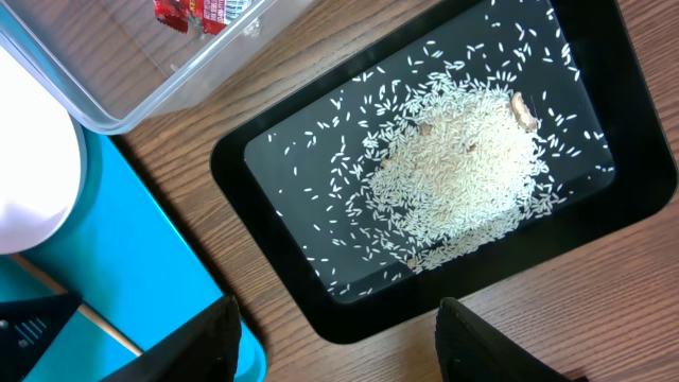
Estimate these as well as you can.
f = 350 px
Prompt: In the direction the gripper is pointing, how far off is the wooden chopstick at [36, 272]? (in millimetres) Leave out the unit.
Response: 192

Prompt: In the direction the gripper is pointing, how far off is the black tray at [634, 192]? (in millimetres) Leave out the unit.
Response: 158

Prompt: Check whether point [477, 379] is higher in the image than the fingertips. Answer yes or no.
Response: no

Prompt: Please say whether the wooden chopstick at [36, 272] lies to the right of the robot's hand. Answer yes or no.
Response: no

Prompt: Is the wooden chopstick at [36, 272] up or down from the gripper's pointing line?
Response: down

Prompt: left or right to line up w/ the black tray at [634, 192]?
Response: right

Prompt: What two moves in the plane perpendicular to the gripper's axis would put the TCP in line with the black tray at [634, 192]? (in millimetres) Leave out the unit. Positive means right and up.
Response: [219, -35]

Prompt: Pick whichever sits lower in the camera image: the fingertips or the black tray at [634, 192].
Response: the fingertips

